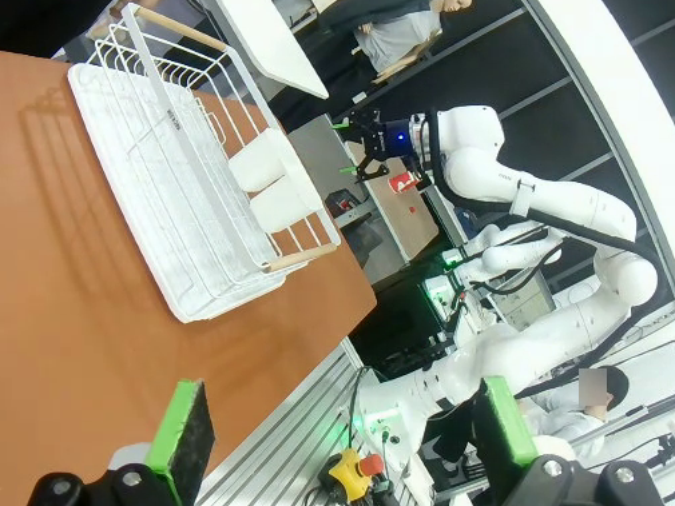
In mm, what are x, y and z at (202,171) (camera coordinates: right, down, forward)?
(-151, -91, 524)

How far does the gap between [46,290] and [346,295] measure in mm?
746

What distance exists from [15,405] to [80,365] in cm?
8.8

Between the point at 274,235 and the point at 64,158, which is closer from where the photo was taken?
the point at 64,158

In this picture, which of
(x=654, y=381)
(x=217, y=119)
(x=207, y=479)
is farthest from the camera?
(x=654, y=381)

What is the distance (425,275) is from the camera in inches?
91.78

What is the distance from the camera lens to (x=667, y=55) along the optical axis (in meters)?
3.26

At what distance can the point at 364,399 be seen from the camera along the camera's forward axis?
107.0 cm

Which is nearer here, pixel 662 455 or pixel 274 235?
pixel 662 455

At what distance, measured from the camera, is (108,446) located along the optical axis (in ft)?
1.27

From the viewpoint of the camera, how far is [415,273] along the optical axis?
7.796 feet

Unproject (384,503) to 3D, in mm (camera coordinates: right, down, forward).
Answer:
(95, 509, 890)

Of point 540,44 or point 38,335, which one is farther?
point 540,44

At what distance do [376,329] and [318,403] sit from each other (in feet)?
4.61

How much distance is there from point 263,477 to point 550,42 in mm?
4075

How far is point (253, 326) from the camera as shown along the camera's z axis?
2.307 ft

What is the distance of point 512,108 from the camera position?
150.84 inches

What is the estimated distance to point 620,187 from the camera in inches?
148.29

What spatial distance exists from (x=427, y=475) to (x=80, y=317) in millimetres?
1052

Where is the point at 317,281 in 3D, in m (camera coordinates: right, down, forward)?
(-0.041, 0.057, 0.981)

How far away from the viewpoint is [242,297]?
69.7 centimetres

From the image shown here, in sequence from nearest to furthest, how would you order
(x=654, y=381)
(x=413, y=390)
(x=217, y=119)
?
(x=217, y=119) → (x=413, y=390) → (x=654, y=381)

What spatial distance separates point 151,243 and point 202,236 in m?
0.11
